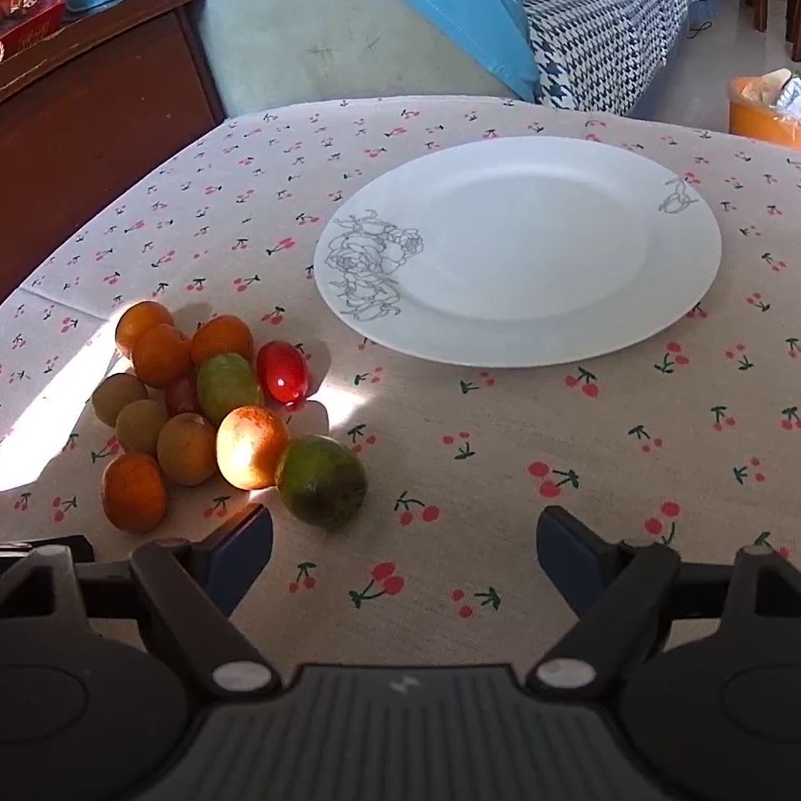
> Tell me if the green fruit @ column 322, row 483 would slide into a 1.8 centimeters opening without touching the sides. Yes or no?
No.
